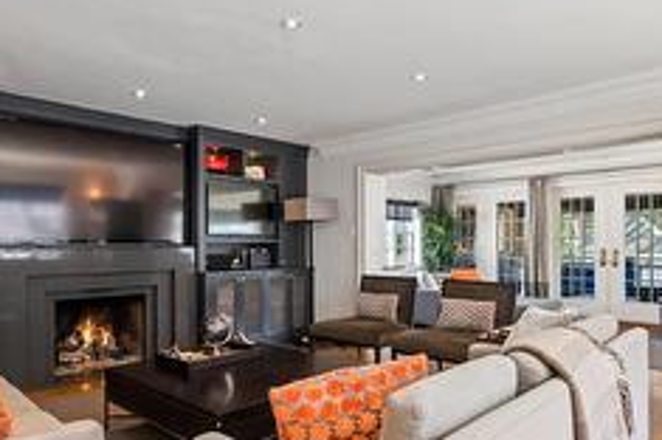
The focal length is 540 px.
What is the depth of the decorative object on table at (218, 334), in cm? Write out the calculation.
Edges: (218, 311), (218, 353)
Physical size ≈ 29.8 cm
Size in the image = 353 - 311 = 42 px
Depth = focal length · physical size / size in the image = 540 · 29.8 / 42 = 383.1 cm
